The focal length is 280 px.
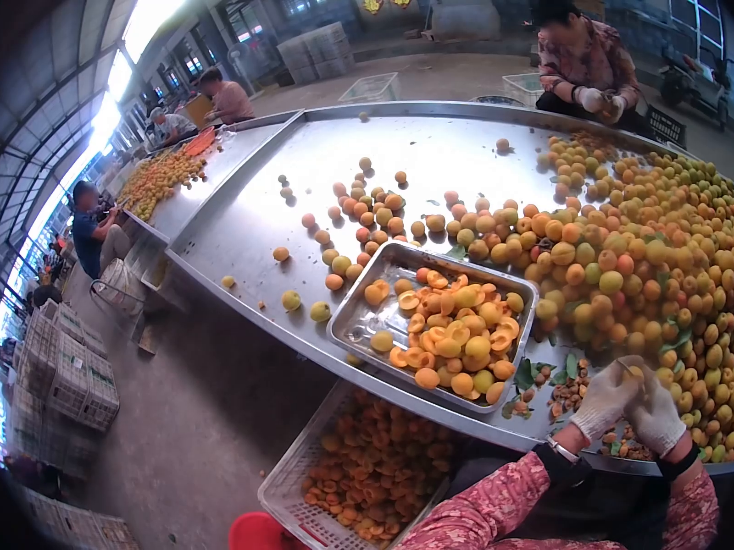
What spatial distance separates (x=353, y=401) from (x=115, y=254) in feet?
6.96

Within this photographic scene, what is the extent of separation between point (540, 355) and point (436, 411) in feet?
0.75

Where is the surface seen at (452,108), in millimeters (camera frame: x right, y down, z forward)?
(339, -671, 959)

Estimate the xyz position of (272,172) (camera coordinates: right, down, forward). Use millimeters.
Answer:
(-419, -446, 1133)

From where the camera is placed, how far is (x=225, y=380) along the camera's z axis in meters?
1.08

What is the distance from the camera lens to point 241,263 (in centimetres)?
82.0

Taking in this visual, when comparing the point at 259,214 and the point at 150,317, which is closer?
the point at 259,214

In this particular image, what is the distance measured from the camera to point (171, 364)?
119.6 centimetres

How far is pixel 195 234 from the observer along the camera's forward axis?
3.453ft

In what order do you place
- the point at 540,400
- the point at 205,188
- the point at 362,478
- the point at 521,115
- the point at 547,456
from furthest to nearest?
the point at 205,188 → the point at 521,115 → the point at 362,478 → the point at 540,400 → the point at 547,456

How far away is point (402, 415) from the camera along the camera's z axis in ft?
1.97

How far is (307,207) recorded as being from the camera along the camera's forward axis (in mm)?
902

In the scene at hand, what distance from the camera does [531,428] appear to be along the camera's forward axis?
1.219 ft

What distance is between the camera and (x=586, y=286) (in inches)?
16.14

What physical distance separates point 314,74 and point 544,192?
4232mm

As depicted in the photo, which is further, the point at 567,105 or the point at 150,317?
the point at 150,317

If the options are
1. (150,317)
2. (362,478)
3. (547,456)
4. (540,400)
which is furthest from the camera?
(150,317)

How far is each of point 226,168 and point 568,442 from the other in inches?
67.53

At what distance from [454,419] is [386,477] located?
32.8 centimetres

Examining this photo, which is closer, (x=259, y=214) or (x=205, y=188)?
(x=259, y=214)

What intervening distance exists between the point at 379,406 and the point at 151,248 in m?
1.89

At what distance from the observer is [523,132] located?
77.1cm

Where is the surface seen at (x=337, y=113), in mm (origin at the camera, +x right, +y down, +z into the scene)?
(-159, -825, 1272)
